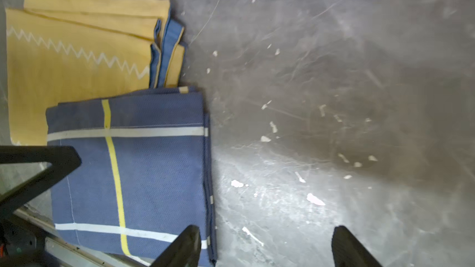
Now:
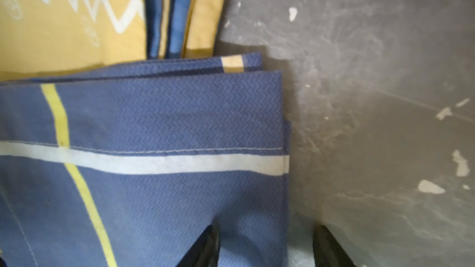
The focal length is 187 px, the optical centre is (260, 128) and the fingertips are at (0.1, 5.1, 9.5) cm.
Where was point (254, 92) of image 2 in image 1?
[191, 100]
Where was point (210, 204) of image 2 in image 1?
[171, 153]
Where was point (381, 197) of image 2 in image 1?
[248, 146]
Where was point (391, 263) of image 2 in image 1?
[257, 180]
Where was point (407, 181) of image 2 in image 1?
[256, 137]
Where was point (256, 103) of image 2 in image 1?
[191, 105]
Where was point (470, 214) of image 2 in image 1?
[281, 149]
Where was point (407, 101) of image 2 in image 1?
[251, 102]
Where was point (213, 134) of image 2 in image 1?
[174, 118]
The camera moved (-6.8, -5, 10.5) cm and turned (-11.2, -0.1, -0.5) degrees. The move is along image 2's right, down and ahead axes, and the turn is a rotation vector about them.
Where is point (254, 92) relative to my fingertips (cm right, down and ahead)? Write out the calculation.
Match in image 1: (191, 100)
Lens distortion: small
Without the rotation = (191, 100) rotated by (11.2, 0.1, 0.5) degrees = (188, 60)
Disparity in x = 188 - 254 = -66 px
Pixels from centre = 188 - 260 = -72 px
Depth = (focal length * move right - pixels from centre * move ahead) / disparity = (187 * (-6.8) - (-72) * 10.5) / (-66) = (-1271.6 - (-756)) / (-66) = -515.6 / (-66) = 7.8 cm
Right of the camera = (x - centre x) * depth / focal length = (254 - 260) * 7.8 / 187 = -0.3 cm
Down from the camera = (y - centre y) * depth / focal length = (92 - 128) * 7.8 / 187 = -1.5 cm
From the fingertips = (right, down, depth) - fingertips = (-0.3, -1.5, 7.8) - (0.1, 5.1, 9.5) = (-0.4, -6.6, -1.7) cm
Between the fingers? no
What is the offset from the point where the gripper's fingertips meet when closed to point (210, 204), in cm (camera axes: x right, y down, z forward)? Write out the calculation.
Match in image 1: (171, 153)
Lens distortion: small
Without the rotation = (171, 153) rotated by (11.2, 0.1, 0.5) degrees = (172, 116)
Disparity in y = 116 - 204 = -88 px
Pixels from centre = 116 - 128 = -12 px
Depth = (focal length * move down - pixels from centre * move ahead) / disparity = (187 * (-5) - (-12) * 10.5) / (-88) = (-935 - (-126)) / (-88) = -809 / (-88) = 9.2 cm
Right of the camera: about -2.5 cm
Down from the camera: about 3.5 cm
From the fingertips = (right, down, depth) - fingertips = (-2.5, 3.5, 9.2) - (0.1, 5.1, 9.5) = (-2.6, -1.6, -0.3) cm
Between the fingers? maybe
